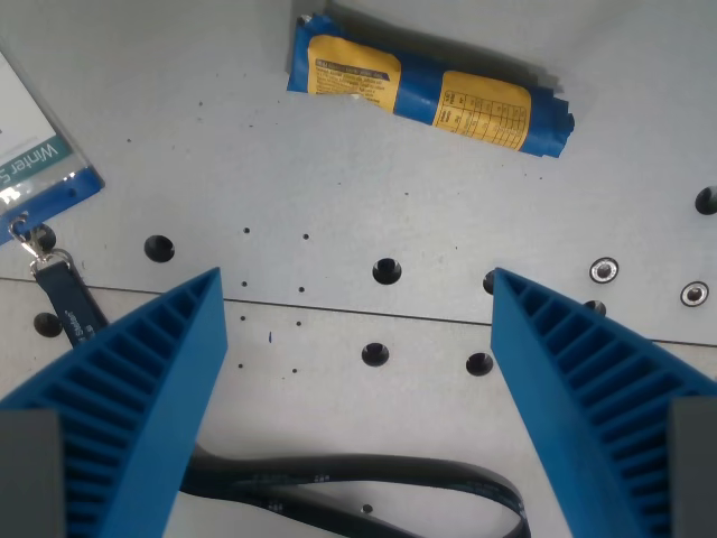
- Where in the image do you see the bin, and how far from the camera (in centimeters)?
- not visible
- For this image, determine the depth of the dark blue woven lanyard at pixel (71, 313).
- 43.5 cm
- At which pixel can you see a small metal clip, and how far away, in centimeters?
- (38, 254), 42.2 cm
